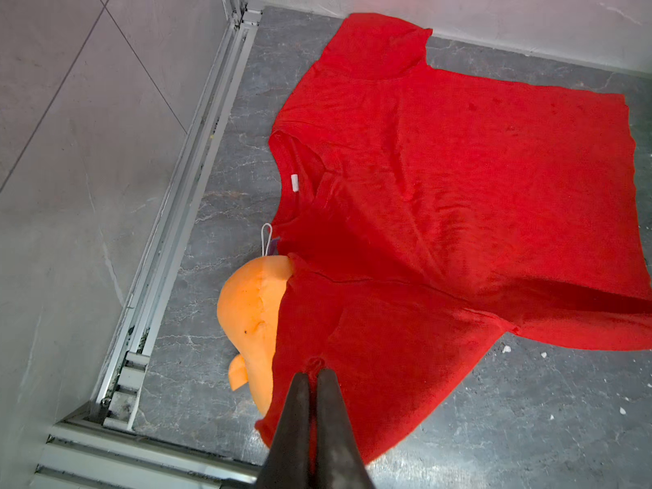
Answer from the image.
- Give me the range from the camera to the orange plush toy @ [252, 312]. Roughly is fine.
- 0.30 m
- Depth to the surface at [227, 324], please. Roughly is fine.
- 0.31 m
- Range to the surface at [21, 204]? Roughly is fine.
- 0.24 m
- How far away from the viewer does the surface at [349, 161] sit? Roughly is fine.
- 0.44 m
- Depth reading at the surface at [160, 423]? Roughly is fine.
- 0.35 m
- How far into the scene is the surface at [230, 372], counting from the camera? Roughly is fine.
- 0.35 m
- How far is the surface at [111, 307] from where the picture was taken? Roughly is fine.
- 0.37 m
- For this image, determine the depth of the surface at [133, 238]. Roughly is fine.
- 0.39 m
